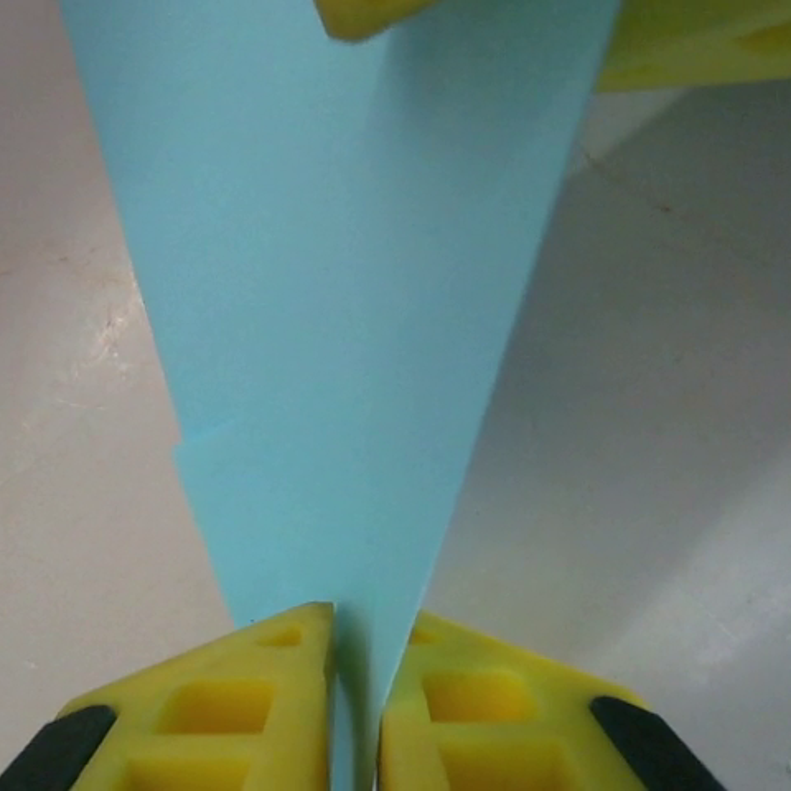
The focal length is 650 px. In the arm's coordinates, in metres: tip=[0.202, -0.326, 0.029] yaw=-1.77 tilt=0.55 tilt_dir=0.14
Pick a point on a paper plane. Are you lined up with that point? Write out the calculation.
Paper plane: at (341, 332)
Where the gripper would land: (351, 635)
Gap right in the image: about -0.002 m
Gap up in the image: about 0.046 m
Image right, in the arm's axes = (cos(yaw), sin(yaw)) = (cos(-1.77), sin(-1.77)) = (-0.198, -0.980)
Image up, in the arm's axes = (-sin(yaw), cos(yaw)) = (0.980, -0.198)
Move = gap right * image right + gap up * image up = -0.002 * (-0.198, -0.980) + 0.046 * (0.980, -0.198) = (0.045, -0.007) m
Target = tip + move = (0.202, -0.326) + (0.045, -0.007) = (0.247, -0.333) m
Length of the move = sqrt(0.045^2 + (-0.007)^2) = 0.046 m
Lined up (within 0.02 m)? 0.046 >= 0.02, so no
